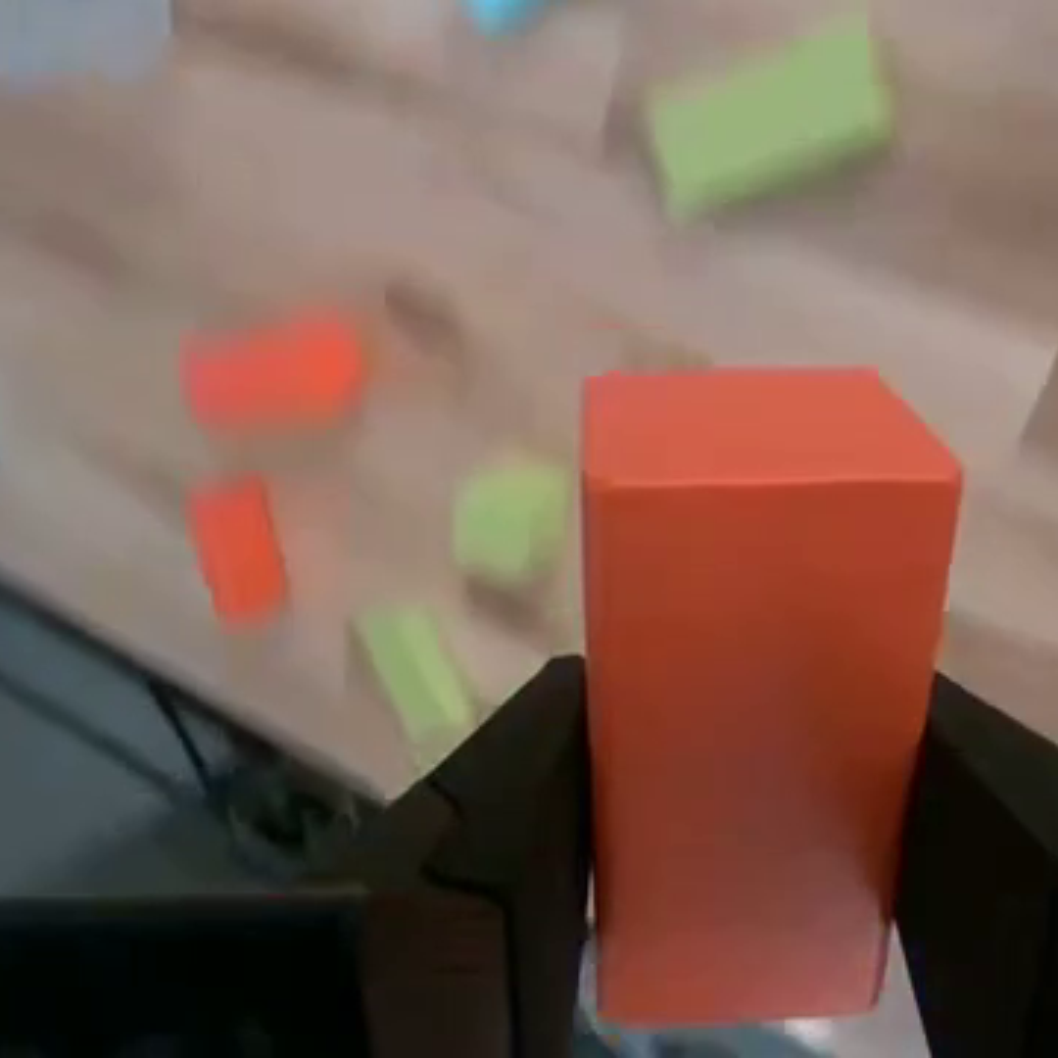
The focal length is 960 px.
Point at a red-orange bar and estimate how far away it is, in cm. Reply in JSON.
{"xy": [230, 518], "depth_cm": 39.9}
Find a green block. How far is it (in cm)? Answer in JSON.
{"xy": [759, 127], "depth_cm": 25.1}
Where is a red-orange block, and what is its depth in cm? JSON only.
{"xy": [768, 474], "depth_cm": 7.5}
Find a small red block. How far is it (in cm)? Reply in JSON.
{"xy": [277, 377], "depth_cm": 34.6}
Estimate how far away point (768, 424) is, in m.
0.09
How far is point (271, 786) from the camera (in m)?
0.47
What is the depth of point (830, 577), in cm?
7.8
